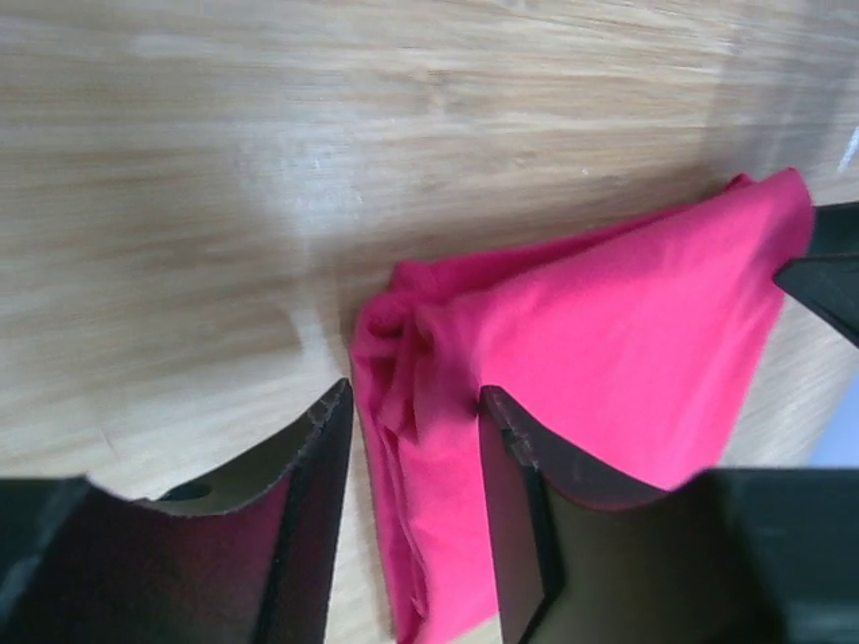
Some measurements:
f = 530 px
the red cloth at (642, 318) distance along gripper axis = 1.8 inches.
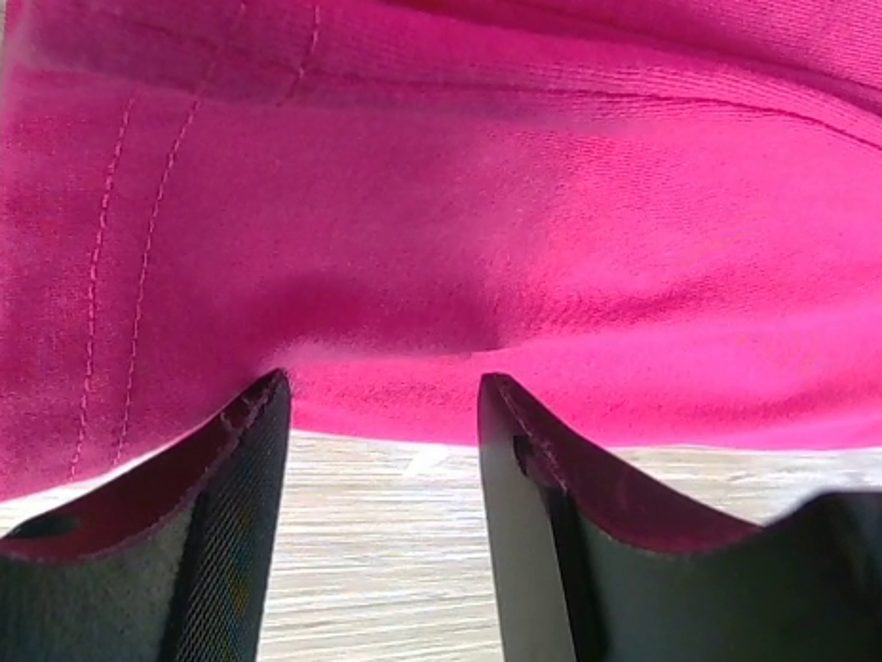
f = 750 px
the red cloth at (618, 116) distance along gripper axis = 0.5 inches.
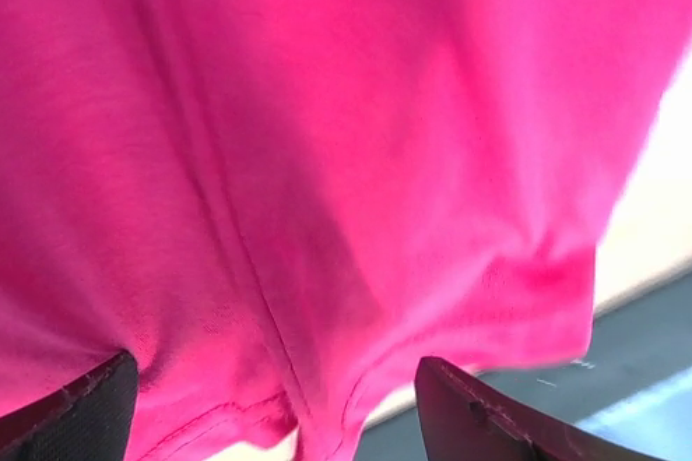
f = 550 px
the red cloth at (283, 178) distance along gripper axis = 0.6 inches.
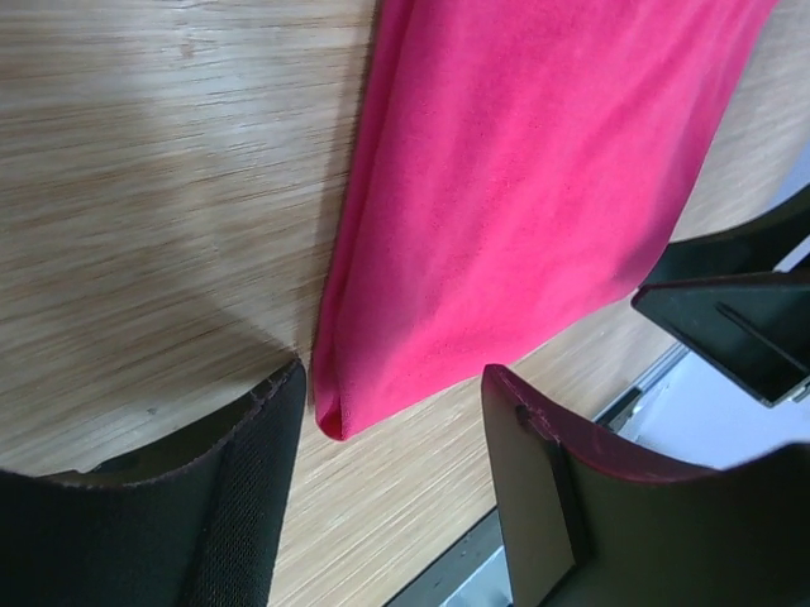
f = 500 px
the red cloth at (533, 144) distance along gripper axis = 2.0 inches.
